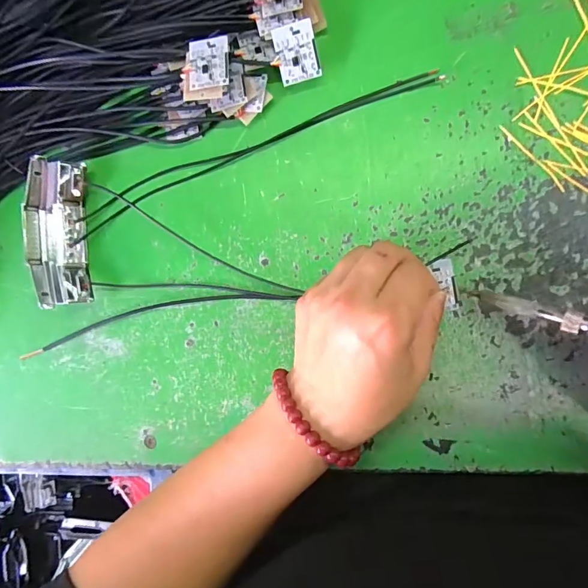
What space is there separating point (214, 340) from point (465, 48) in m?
0.246

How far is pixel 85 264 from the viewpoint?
0.295m

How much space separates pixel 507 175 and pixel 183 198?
210mm

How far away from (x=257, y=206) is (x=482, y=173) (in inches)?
5.66

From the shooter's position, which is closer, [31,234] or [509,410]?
[509,410]

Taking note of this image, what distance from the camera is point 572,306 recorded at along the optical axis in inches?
9.87

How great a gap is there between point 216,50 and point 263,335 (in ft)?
0.595

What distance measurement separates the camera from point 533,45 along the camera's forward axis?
0.823 feet

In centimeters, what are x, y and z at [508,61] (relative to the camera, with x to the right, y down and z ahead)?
(13.1, -14.2, 25.3)

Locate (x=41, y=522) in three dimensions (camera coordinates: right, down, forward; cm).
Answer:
(-34.3, 31.1, 56.3)

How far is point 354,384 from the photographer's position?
21.0 centimetres

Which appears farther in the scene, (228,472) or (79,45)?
(79,45)

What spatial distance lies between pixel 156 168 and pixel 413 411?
239 mm

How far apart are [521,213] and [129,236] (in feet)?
0.847

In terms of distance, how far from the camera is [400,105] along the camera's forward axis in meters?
0.262

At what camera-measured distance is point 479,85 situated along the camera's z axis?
0.256 metres

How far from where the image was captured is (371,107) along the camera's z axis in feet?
0.872

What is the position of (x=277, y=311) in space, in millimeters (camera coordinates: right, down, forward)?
(-11, 12, 278)

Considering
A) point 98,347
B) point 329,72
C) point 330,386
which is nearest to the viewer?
point 330,386

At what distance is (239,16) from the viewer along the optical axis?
0.263 m

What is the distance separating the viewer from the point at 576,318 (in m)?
0.207

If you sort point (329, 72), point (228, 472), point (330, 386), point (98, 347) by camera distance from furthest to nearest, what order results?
1. point (98, 347)
2. point (329, 72)
3. point (228, 472)
4. point (330, 386)
